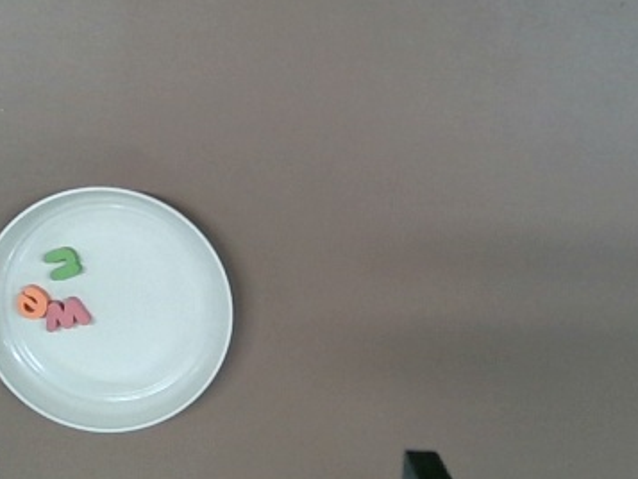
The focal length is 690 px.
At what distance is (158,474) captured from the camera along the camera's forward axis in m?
0.58

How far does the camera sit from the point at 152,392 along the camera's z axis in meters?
0.56

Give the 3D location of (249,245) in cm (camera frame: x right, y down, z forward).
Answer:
(-5.6, 0.5, 54.8)

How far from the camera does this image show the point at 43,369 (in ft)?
1.79

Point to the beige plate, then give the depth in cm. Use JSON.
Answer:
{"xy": [147, 356], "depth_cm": 55.4}

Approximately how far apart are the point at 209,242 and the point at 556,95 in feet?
0.96

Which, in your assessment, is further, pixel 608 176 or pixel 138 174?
pixel 608 176

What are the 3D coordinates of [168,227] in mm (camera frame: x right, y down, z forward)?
(-116, -9, 525)

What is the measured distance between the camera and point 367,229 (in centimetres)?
55.5

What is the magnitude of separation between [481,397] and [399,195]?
0.19 metres

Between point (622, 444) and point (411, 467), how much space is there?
1.783 feet

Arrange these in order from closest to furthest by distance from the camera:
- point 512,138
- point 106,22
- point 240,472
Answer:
1. point 106,22
2. point 512,138
3. point 240,472

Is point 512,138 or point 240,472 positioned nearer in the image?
point 512,138

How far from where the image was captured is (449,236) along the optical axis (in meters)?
0.56

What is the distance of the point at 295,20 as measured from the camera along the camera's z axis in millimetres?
514

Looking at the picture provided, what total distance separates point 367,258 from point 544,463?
0.24 meters

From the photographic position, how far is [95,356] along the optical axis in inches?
21.64

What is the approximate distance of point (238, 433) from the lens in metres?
0.58
